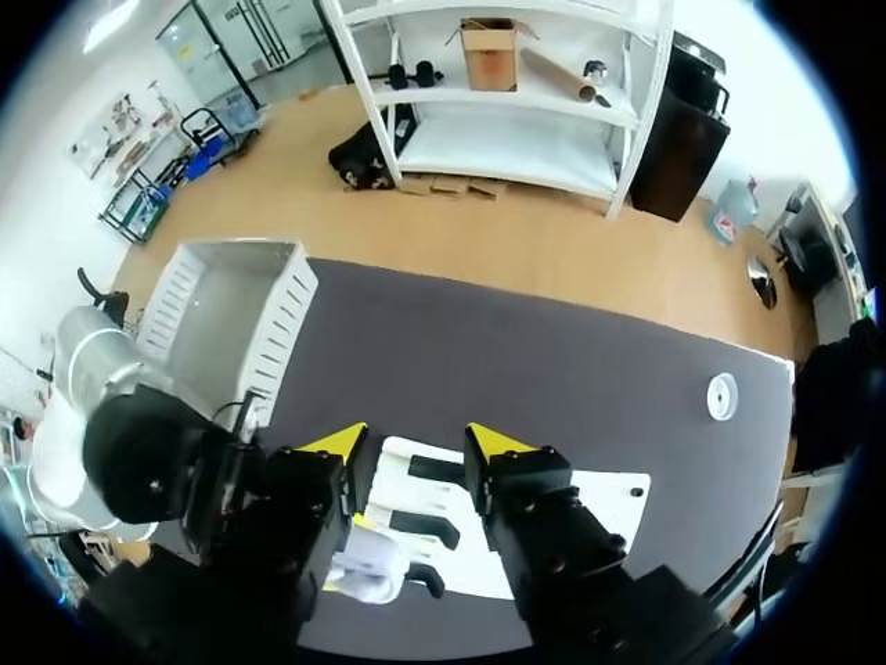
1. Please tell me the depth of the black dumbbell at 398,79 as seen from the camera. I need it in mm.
around 884 millimetres
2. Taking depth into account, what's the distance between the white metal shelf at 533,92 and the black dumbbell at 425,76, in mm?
around 426 millimetres
